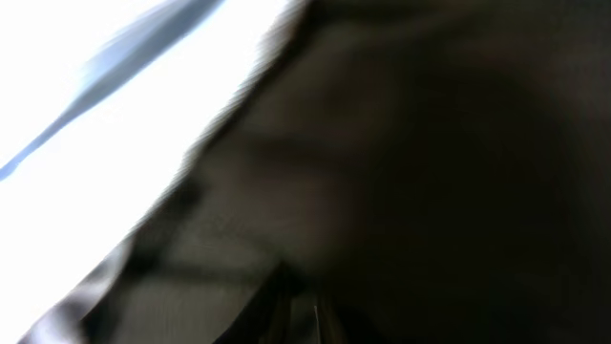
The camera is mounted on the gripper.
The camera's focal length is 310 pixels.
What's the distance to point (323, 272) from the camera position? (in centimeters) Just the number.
8.8
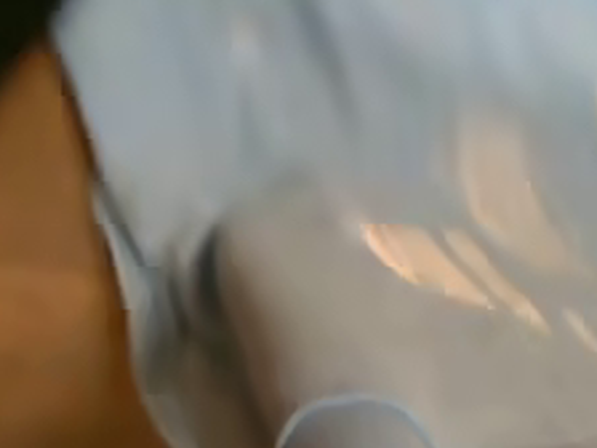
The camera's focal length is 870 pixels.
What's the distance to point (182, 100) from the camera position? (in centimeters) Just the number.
44.3
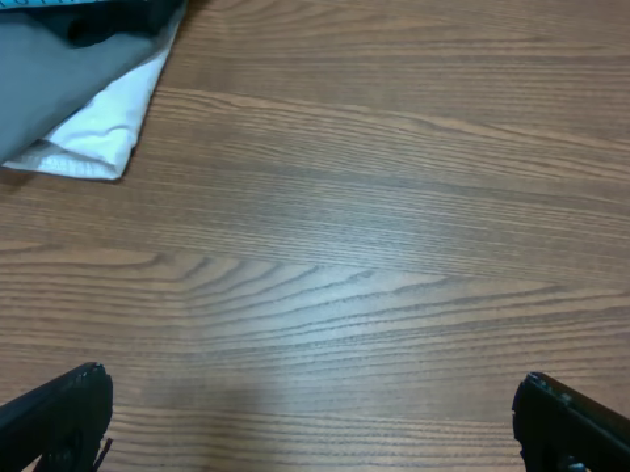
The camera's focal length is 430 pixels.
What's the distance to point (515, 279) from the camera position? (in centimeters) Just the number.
38.8
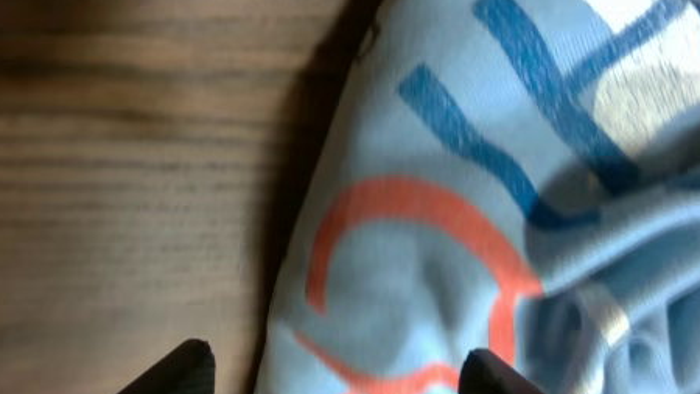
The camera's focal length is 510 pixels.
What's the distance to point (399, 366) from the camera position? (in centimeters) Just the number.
12.4
